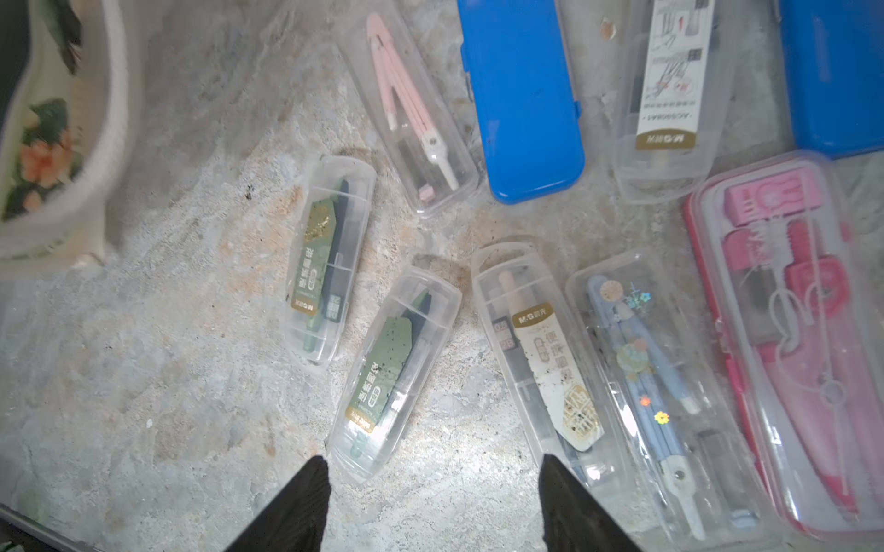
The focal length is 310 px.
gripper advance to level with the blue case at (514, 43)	15 centimeters
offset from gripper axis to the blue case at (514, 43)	5 centimeters to the right and 13 centimeters up
